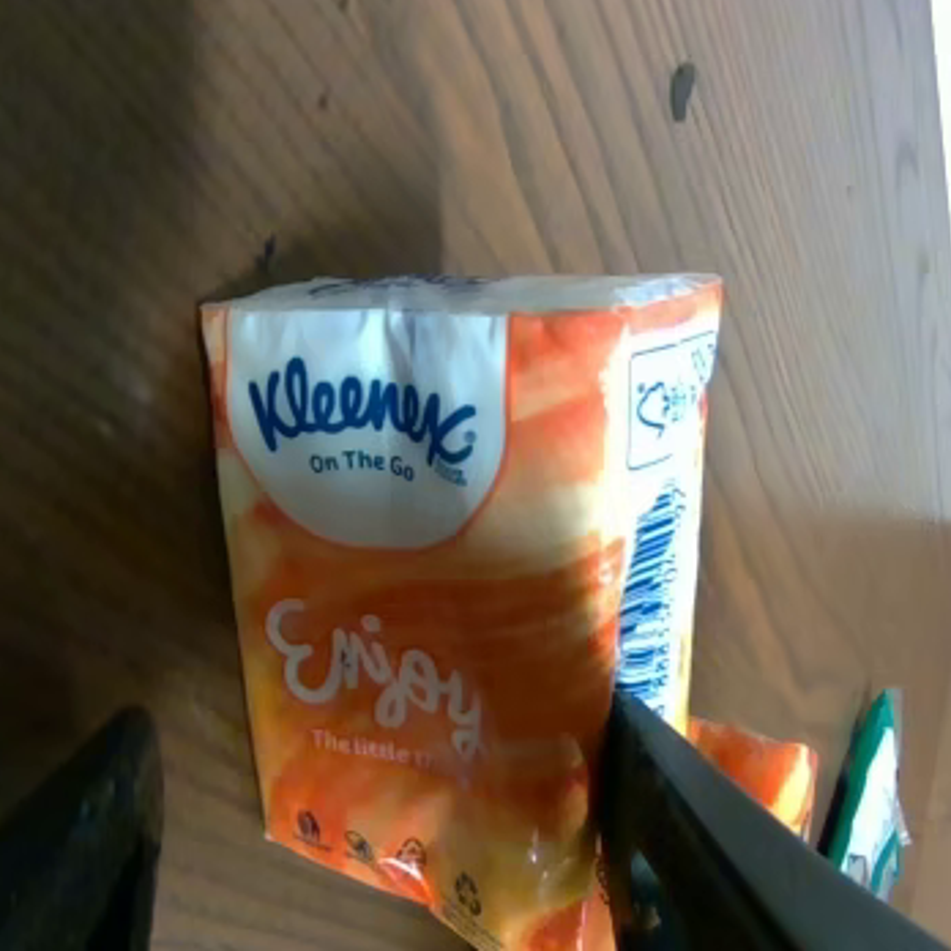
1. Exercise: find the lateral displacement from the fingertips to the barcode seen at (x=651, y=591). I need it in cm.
right 2.9
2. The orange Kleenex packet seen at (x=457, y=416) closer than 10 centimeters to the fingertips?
Yes.
